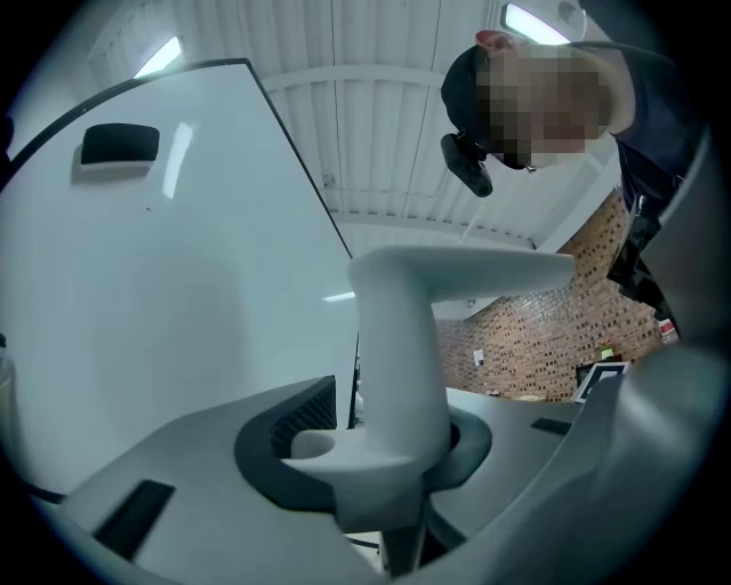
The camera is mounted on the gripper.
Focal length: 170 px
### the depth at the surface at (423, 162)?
approx. 1440 mm

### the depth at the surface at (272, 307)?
approx. 392 mm

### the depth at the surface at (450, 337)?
approx. 4304 mm

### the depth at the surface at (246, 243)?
approx. 323 mm

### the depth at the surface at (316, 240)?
approx. 618 mm

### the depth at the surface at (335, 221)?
approx. 2049 mm

